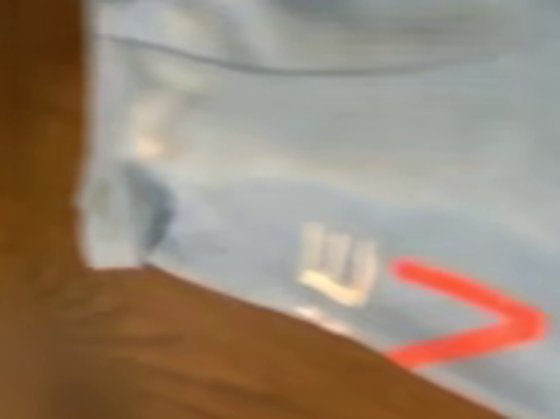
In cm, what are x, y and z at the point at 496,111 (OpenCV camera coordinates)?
(5.7, -2.5, 24.0)

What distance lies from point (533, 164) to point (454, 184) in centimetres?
2.6

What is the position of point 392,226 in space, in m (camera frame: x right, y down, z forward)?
(0.036, 0.006, 0.290)

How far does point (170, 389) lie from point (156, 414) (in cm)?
2.6

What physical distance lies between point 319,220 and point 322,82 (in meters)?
0.059

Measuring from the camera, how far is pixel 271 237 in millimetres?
343

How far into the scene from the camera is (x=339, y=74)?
26.8 centimetres

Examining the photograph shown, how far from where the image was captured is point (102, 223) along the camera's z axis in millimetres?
402

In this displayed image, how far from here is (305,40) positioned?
273 mm

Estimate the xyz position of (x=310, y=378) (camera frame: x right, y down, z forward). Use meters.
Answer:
(0.012, 0.065, 0.344)

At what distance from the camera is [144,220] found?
1.263 feet

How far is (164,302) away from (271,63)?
171 millimetres

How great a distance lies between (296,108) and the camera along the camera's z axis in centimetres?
28.2

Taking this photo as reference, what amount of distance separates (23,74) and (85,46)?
7.4 centimetres

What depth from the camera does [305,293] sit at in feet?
1.080

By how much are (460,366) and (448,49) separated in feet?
0.311

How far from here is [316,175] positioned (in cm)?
29.4

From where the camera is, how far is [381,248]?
29.5 centimetres
